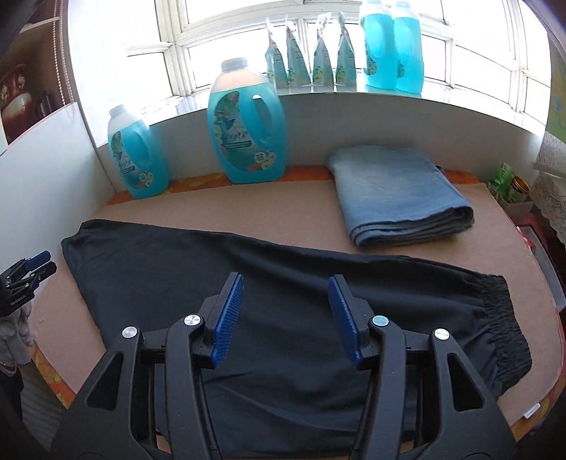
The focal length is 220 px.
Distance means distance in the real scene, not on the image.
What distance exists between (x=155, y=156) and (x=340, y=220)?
0.491 meters

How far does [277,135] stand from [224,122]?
0.115 metres

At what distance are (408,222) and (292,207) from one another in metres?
0.211

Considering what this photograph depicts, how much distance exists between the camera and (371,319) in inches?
2.92

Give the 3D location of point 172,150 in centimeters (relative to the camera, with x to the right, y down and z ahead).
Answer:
(-30.5, -20.1, 51.9)

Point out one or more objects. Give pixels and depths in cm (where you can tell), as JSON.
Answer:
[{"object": "folded blue towel", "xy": [396, 191], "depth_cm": 35.7}, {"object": "gathered waistband", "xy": [495, 318]}, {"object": "pants", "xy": [248, 269], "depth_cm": 31.0}]

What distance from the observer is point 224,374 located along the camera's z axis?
0.652 ft

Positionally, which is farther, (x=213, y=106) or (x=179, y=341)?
(x=213, y=106)

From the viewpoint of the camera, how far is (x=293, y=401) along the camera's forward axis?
0.170m

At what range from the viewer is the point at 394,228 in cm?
29.8

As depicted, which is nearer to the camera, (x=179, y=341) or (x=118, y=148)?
(x=179, y=341)

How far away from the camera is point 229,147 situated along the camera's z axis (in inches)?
17.18

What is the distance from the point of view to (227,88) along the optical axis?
0.355 meters

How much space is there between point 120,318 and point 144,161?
0.405 m

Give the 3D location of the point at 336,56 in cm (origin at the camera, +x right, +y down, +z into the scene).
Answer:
(14.3, -45.9, 45.8)

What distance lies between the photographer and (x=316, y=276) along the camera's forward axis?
28.1 cm

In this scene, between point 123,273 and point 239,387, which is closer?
point 239,387

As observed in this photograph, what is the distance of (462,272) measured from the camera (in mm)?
231
